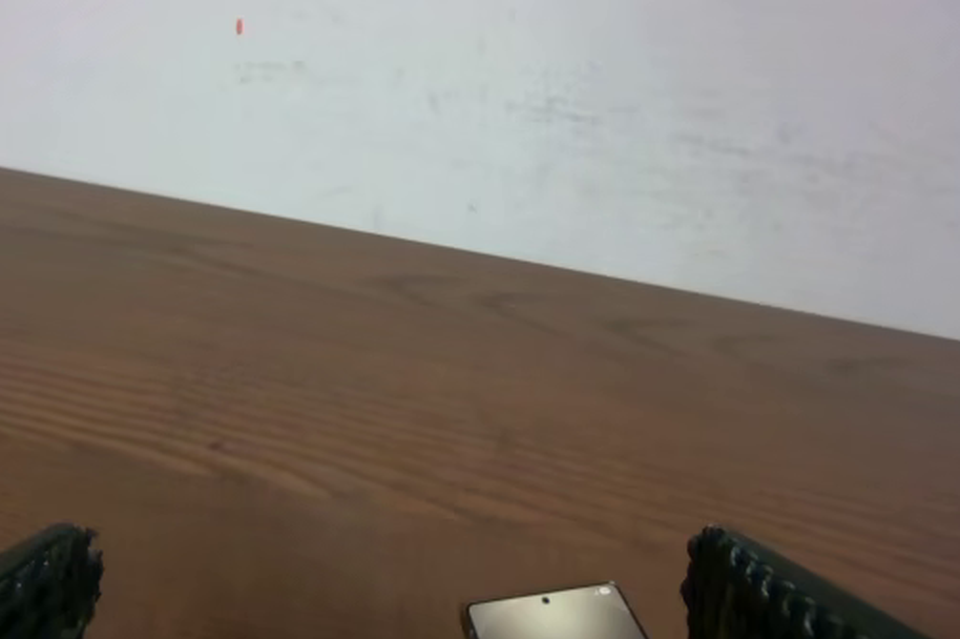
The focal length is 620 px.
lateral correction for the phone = right
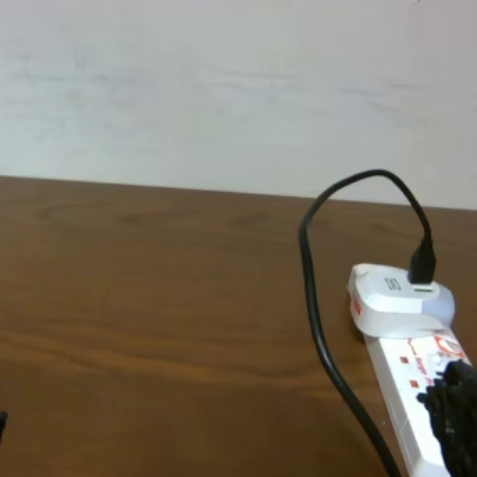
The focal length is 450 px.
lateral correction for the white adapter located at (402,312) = right
